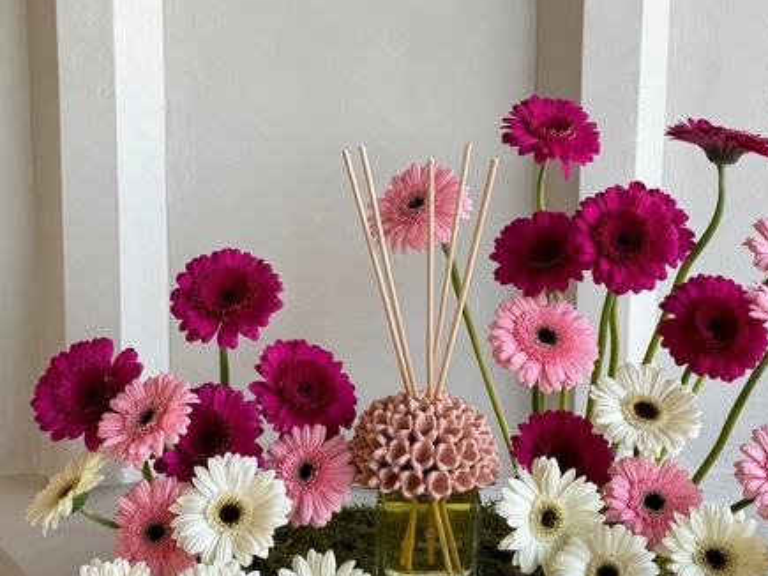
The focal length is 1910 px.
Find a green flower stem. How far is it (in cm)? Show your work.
Position in the image: (481, 361)
Edge pixels: (444, 244), (516, 465)
Apparent size = sqrt((516 - 444)^2 + (465 - 244)^2) = 232 px
Actual size ≈ 19.0 cm
Depth = focal length * actual size / apparent size = 1910 * 19.0 / 232 = 156.4 cm
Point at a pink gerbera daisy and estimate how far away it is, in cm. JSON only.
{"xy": [722, 142], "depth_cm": 152.5}
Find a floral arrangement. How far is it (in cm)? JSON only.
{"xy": [444, 444], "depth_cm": 141.4}
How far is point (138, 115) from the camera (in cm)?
177.0
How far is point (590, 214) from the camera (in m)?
1.46
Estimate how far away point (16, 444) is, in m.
1.86
